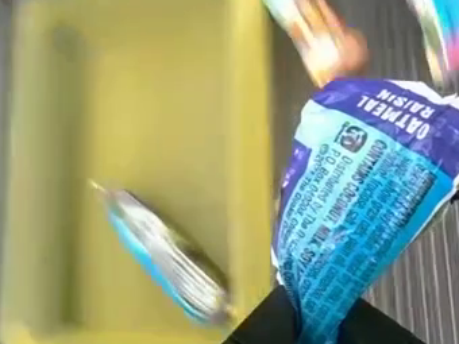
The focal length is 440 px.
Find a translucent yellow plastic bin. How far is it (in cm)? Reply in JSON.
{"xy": [138, 109], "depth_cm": 35.1}
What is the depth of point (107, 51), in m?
0.366
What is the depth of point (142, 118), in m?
0.348
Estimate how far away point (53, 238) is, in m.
0.339
